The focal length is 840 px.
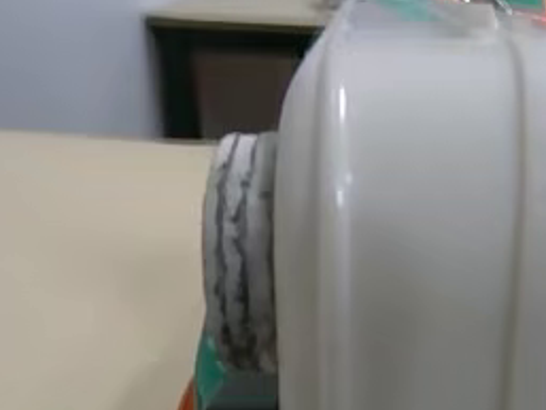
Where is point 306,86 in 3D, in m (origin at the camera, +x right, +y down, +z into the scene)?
(0.003, -0.009, 0.063)

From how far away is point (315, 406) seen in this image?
0.191 feet

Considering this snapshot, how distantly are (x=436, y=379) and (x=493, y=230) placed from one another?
0.011 metres

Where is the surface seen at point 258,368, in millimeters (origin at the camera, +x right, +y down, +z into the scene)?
(-1, 14, 69)

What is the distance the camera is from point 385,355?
0.057 meters

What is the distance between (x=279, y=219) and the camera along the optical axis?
6.1cm

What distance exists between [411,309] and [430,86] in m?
0.016

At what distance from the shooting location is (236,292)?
0.067 metres

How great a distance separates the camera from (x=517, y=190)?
0.056 m

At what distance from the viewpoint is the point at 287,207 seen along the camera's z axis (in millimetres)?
60

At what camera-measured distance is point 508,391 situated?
55 mm

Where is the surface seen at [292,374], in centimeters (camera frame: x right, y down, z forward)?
(0.1, 1.2, 6.0)

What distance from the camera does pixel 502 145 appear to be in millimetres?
58

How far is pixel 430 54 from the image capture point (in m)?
0.063
